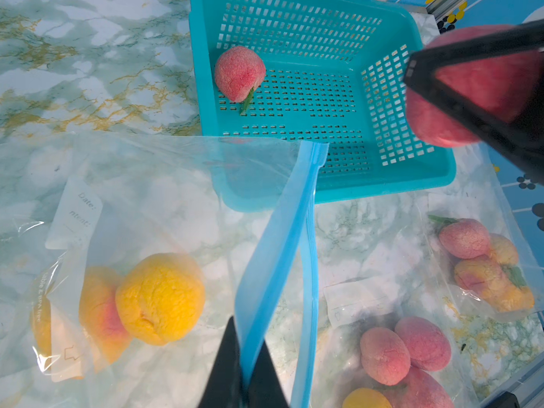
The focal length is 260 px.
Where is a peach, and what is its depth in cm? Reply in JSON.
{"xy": [385, 356], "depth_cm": 33.0}
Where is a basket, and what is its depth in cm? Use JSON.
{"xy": [334, 43], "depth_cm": 42.0}
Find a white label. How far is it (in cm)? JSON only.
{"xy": [362, 298], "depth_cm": 39.2}
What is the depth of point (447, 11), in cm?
61.3
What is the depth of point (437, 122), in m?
0.143
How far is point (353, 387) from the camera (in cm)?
35.7
